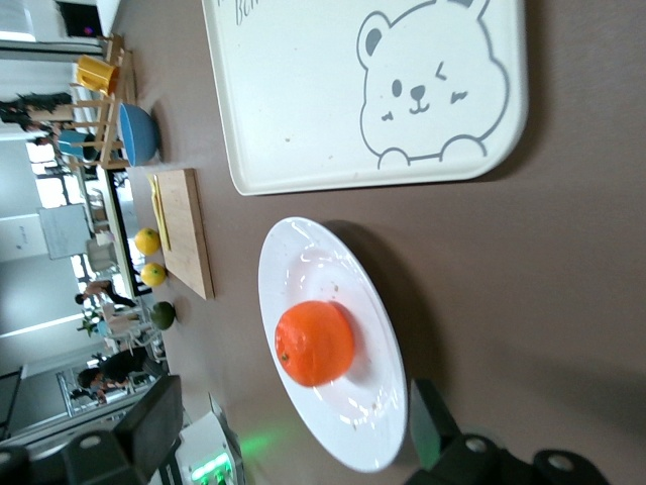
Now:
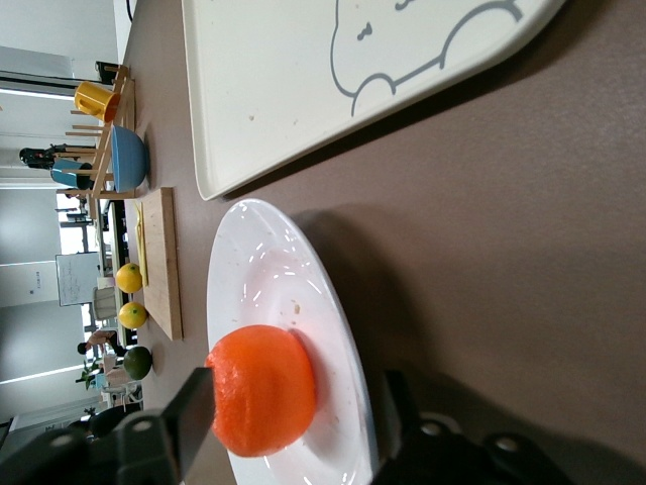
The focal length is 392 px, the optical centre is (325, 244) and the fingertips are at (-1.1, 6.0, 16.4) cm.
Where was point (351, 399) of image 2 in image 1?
[381, 349]
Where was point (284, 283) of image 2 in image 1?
[324, 269]
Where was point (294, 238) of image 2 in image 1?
[337, 247]
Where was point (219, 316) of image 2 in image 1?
[269, 290]
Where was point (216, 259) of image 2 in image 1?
[267, 250]
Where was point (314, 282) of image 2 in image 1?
[351, 273]
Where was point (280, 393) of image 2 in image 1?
[332, 347]
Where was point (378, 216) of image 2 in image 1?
[397, 237]
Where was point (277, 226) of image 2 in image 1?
[322, 237]
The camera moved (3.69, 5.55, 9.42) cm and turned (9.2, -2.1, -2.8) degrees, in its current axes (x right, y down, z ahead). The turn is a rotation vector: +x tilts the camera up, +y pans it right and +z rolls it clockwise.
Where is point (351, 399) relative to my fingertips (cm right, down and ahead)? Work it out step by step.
Match in image 1: (381, 349)
Lens distortion: small
With the camera's turn undone = (381, 349) rotated by (-9.2, 2.1, 2.8) degrees = (392, 424)
Disparity in x = 392 - 351 = 41 px
Pixels from centre = 392 - 325 = 67 px
Depth = (focal length * move right - pixels from centre * move ahead) / disparity = (392 * 3.69 - 67 * 9.42) / 41 = (1446.48 - 631.14) / 41 = 815.34 / 41 = 19.9 cm
Right of the camera = (x - centre x) * depth / focal length = (351 - 325) * 19.9 / 392 = 1.3 cm
Down from the camera = (y - centre y) * depth / focal length = (399 - 244) * 19.9 / 392 = 7.9 cm
From the fingertips = (right, down, depth) - fingertips = (1.3, 7.9, 19.9) - (-1.1, 6.0, 16.4) = (2.4, 1.9, 3.5) cm
Would closing now pinch that exact spot? no
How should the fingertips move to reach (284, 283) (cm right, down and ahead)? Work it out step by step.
Match in image 1: (324, 269)
Lens distortion: small
With the camera's turn undone = (324, 269) rotated by (-9.2, 2.1, 2.8) degrees = (336, 334)
Disparity in x = 336 - 284 = 52 px
Pixels from centre = 336 - 325 = 11 px
Depth = (focal length * move right - pixels from centre * move ahead) / disparity = (392 * 3.69 - 11 * 9.42) / 52 = (1446.48 - 103.62) / 52 = 1342.86 / 52 = 25.8 cm
Right of the camera = (x - centre x) * depth / focal length = (284 - 325) * 25.8 / 392 = -2.7 cm
Down from the camera = (y - centre y) * depth / focal length = (283 - 244) * 25.8 / 392 = 2.6 cm
From the fingertips = (right, down, depth) - fingertips = (-2.7, 2.6, 25.8) - (-1.1, 6.0, 16.4) = (-1.6, -3.4, 9.4) cm
Would closing now pinch that exact spot? no
